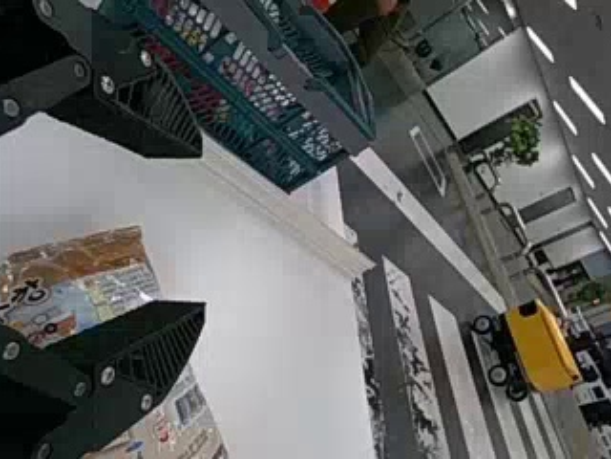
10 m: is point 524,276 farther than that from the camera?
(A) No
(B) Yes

(A) No

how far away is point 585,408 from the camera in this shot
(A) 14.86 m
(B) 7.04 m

(B) 7.04 m

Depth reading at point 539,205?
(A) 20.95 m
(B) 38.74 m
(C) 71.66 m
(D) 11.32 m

(D) 11.32 m

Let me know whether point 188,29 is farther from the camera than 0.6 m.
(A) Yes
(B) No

(B) No

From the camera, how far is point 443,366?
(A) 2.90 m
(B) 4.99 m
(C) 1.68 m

(A) 2.90 m

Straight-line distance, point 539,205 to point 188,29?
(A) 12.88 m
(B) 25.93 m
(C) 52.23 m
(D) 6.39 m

(A) 12.88 m

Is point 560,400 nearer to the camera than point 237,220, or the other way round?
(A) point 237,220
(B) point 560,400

(A) point 237,220

